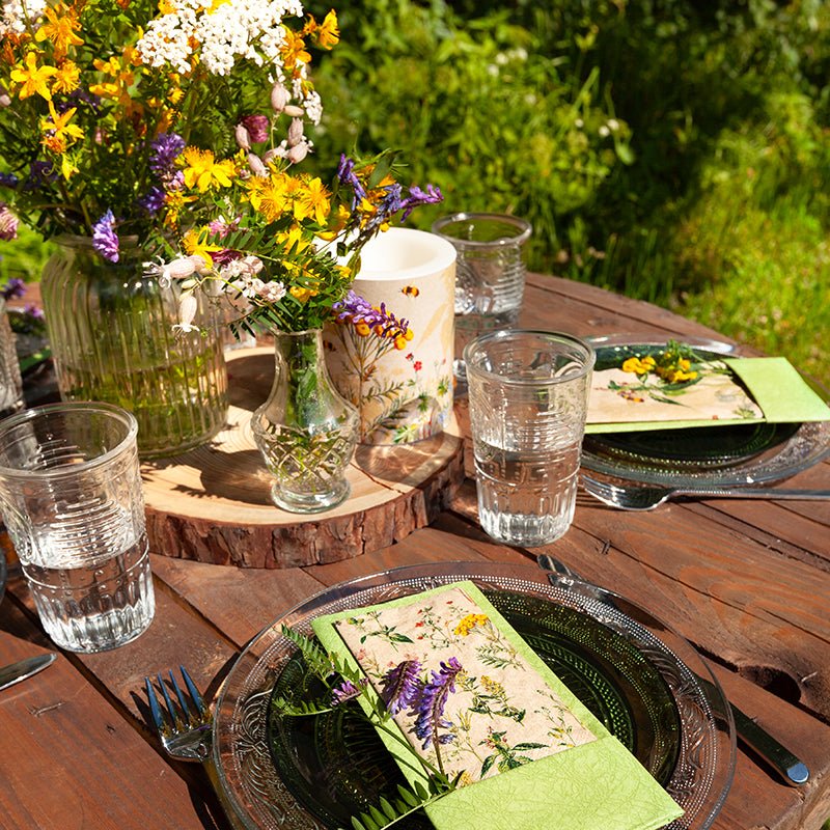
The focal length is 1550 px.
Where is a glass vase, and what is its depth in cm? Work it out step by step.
Location: (134, 347)
Edges: (55, 253), (211, 436)
Size in the image = sqrt((211 - 55)**2 + (436 - 253)**2) = 240 px
True size ~ 15.6 cm
Depth = focal length * true size / size in the image = 1550 * 15.6 / 240 = 100.8 cm
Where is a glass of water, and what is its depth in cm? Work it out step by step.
Location: (528, 431)
Edges: (526, 545), (530, 331)
Size in the image = sqrt((530 - 526)**2 + (545 - 331)**2) = 214 px
True size ~ 13.4 cm
Depth = focal length * true size / size in the image = 1550 * 13.4 / 214 = 97.1 cm
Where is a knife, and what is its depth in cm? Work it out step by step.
Location: (740, 717)
Edges: (538, 555), (806, 781)
Size in the image = sqrt((806 - 538)**2 + (781 - 555)**2) = 351 px
True size ~ 18.7 cm
Depth = focal length * true size / size in the image = 1550 * 18.7 / 351 = 82.6 cm
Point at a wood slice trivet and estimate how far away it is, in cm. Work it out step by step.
Location: (269, 534)
Edges: (144, 494), (455, 488)
Size in the image = sqrt((455 - 144)**2 + (494 - 488)**2) = 311 px
True size ~ 20.0 cm
Depth = focal length * true size / size in the image = 1550 * 20.0 / 311 = 99.7 cm
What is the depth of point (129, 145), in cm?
94.9
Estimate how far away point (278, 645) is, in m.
0.873
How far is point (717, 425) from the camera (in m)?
1.073
